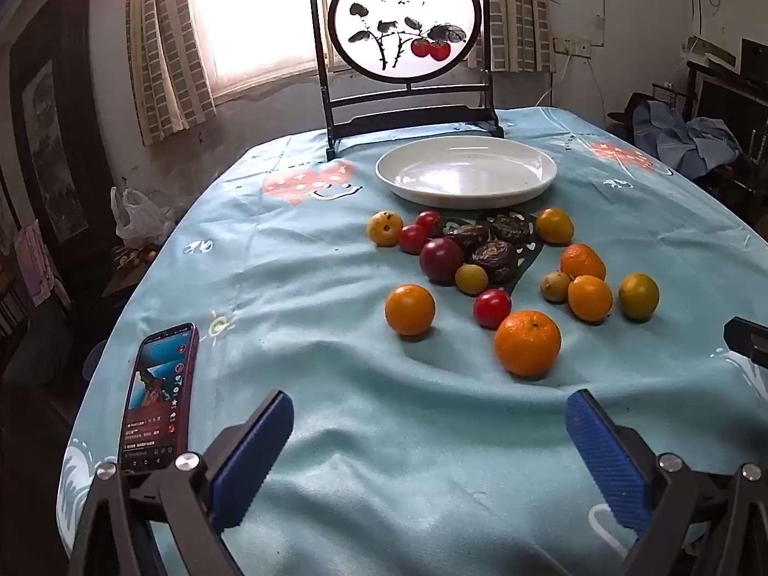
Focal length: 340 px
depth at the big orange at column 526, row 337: 8 inches
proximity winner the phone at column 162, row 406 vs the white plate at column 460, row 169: The phone
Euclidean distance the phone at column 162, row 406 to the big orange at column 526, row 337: 11 inches
